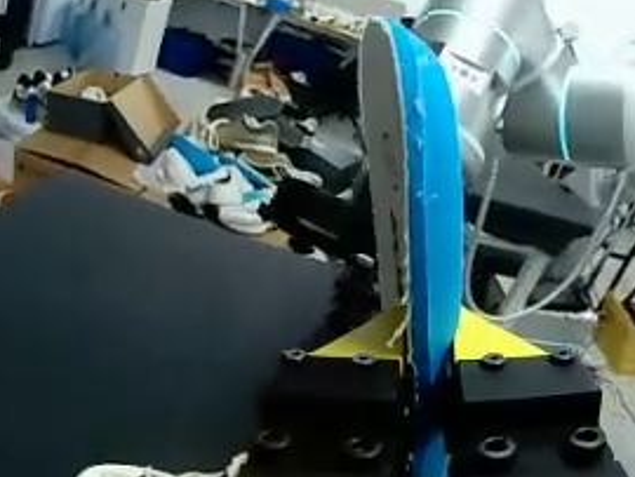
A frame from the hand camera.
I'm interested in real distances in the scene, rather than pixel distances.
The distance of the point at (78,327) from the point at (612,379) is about 2.16 meters.
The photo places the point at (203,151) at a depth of 1.40 meters.
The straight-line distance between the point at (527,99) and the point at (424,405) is 0.36 meters.
